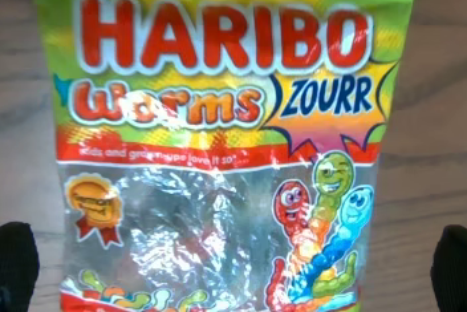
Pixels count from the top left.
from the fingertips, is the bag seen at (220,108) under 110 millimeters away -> yes
